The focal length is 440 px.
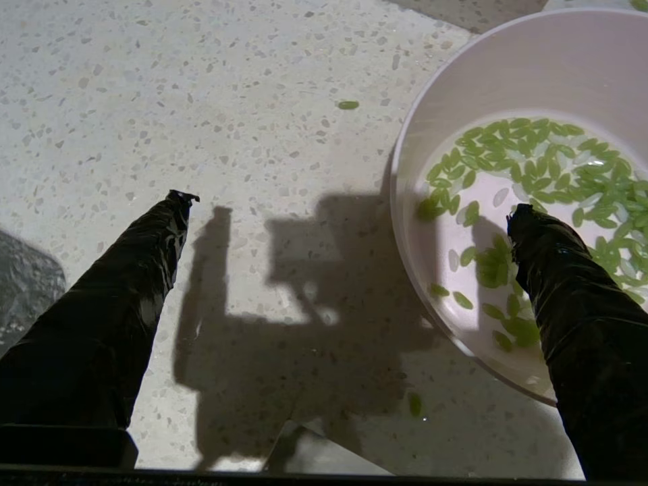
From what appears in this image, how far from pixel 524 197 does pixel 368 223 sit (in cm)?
6.1

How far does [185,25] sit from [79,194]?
0.086 m

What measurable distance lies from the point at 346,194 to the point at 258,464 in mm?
105

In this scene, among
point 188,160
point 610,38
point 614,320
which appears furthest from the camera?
point 188,160

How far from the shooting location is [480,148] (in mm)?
178

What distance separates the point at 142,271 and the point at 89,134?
12.1 cm

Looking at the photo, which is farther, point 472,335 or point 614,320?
point 472,335

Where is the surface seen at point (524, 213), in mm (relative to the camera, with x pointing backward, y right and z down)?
(-121, 54, -8)

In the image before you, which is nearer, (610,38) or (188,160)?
(610,38)

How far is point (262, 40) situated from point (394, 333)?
0.133 m

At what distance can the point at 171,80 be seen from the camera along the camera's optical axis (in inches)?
7.23

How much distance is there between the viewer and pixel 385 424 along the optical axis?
0.157m

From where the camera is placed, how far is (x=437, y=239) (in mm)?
170

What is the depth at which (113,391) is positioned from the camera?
7.2 cm

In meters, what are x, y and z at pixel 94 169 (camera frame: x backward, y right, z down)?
(-0.175, -0.094, -0.030)

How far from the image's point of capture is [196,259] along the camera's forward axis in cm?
16.9

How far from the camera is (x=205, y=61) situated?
0.186m

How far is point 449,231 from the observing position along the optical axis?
171 mm

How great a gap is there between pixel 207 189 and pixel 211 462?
10.2 centimetres

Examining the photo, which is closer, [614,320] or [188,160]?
[614,320]

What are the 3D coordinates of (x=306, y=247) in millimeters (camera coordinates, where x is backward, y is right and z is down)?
(-170, -7, 2)

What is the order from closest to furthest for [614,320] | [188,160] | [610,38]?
[614,320] < [610,38] < [188,160]

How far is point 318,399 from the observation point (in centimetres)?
15.9
